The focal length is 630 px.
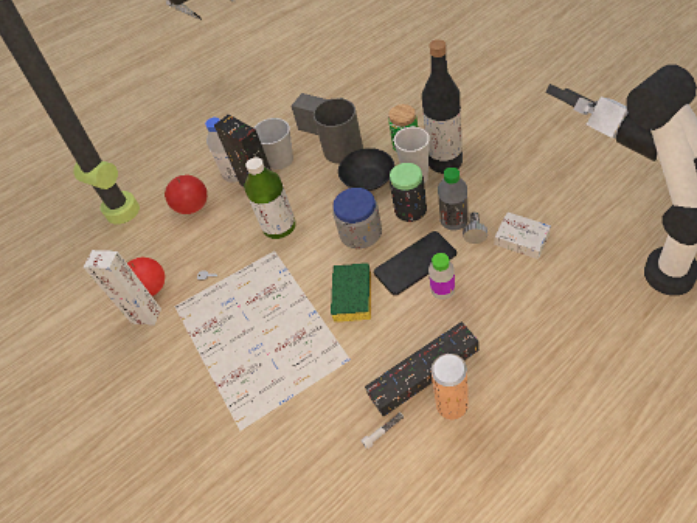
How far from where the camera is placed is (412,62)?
61.95 inches

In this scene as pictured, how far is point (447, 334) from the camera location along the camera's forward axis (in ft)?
3.524

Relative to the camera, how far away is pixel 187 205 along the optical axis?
1.335 meters

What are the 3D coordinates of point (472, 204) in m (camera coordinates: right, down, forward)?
(0.255, -0.118, 1.275)

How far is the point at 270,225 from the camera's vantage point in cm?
127.2

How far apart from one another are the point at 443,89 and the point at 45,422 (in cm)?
90.0

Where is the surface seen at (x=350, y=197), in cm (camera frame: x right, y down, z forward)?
(0.5, -12.2, 121.1)

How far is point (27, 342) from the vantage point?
1.259 metres

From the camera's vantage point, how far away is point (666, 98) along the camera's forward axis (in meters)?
0.833

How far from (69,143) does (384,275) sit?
0.629 meters

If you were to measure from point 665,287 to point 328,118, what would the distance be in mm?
781

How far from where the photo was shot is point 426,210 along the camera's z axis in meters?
1.271

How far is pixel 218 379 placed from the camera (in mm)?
1143

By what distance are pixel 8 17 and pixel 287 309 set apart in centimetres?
64.5

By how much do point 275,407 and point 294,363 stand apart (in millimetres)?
81

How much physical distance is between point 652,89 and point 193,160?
1007 millimetres

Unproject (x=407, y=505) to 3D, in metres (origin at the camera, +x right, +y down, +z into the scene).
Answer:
(0.090, 0.362, 0.962)

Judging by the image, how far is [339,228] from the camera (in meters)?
1.226
